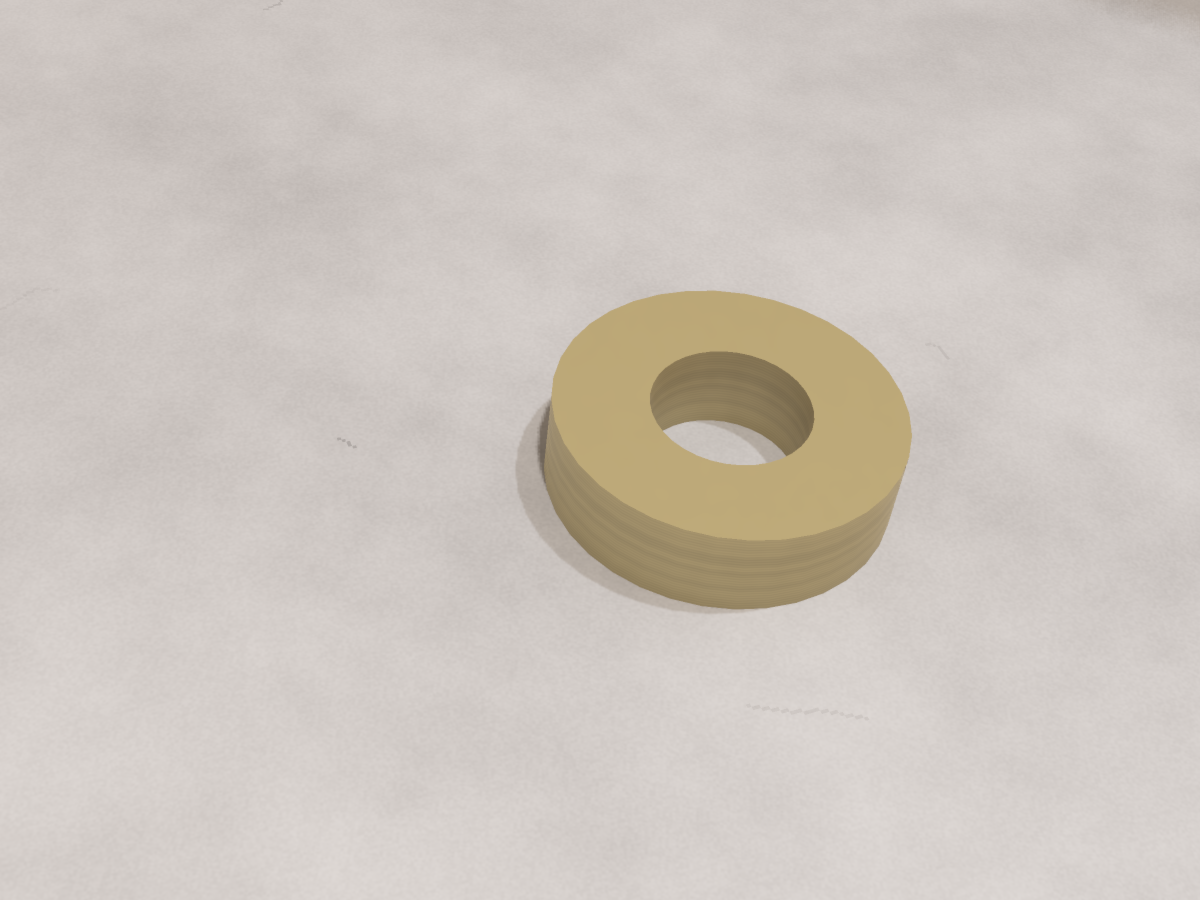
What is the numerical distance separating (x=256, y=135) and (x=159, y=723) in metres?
0.173

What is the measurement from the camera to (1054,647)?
32.3 cm

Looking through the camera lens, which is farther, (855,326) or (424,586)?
(855,326)

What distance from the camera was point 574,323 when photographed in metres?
0.376

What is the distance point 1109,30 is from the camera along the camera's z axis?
1.607 ft

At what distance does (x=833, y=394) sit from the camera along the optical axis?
0.339 m

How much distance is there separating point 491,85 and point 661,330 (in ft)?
0.397

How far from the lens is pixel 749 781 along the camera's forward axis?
0.295 m

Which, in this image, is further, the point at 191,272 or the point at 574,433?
the point at 191,272

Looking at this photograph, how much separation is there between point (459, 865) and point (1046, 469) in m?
0.153

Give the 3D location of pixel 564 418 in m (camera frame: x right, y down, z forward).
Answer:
(-0.007, -0.006, 0.326)

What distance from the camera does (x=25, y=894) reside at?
10.49 inches

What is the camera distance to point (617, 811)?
288 millimetres

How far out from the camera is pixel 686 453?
0.323 metres

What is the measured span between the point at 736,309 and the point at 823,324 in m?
0.018

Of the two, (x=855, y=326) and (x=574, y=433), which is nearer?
(x=574, y=433)

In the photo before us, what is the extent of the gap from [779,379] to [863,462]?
0.029 m

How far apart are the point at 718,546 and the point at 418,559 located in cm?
5.7

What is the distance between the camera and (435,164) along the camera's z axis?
412 mm

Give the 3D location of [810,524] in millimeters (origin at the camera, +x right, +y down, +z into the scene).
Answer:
(38, 13, 313)

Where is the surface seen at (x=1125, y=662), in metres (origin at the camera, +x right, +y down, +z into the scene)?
(0.098, 0.040, 0.322)
